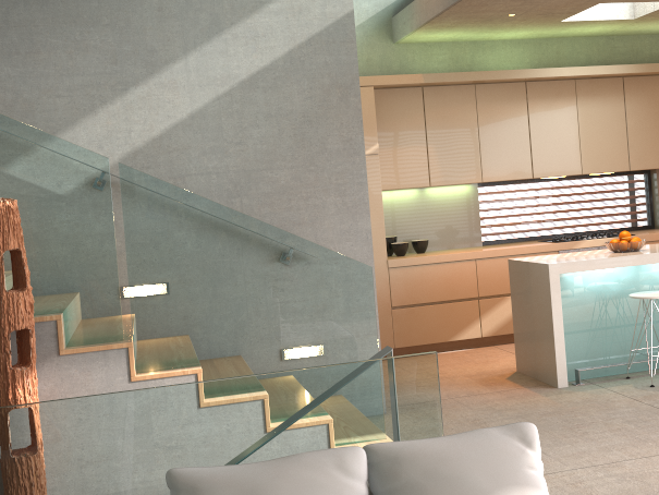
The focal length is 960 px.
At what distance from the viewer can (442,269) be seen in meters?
8.82

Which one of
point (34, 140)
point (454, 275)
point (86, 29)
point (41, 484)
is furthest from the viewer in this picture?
point (454, 275)

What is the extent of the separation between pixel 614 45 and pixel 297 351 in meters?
6.14

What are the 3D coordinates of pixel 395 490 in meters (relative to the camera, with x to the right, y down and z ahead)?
(0.17, 0.60, 2.41)

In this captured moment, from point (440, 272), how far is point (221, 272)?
405 cm

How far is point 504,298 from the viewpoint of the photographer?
29.3ft

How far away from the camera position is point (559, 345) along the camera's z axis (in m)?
6.87

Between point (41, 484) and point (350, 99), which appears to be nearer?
point (41, 484)

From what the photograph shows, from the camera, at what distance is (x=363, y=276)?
5.22 metres

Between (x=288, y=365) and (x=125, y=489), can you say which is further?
(x=288, y=365)

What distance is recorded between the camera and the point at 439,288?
28.9ft

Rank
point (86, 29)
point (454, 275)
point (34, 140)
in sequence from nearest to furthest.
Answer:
1. point (34, 140)
2. point (86, 29)
3. point (454, 275)

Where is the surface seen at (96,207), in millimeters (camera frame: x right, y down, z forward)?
(-1164, -203, 4955)

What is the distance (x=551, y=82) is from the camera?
9.20 meters

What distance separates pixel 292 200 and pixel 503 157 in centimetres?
333

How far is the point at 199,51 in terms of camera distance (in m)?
6.33

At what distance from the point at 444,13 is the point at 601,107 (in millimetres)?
2334

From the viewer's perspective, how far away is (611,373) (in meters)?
7.14

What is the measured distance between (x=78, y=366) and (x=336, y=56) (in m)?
2.78

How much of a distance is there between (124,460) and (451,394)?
14.5 feet

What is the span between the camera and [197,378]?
196 inches

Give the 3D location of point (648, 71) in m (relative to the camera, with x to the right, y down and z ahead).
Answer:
(3.13, -1.72, 9.15)

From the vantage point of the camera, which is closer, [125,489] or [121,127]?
[125,489]
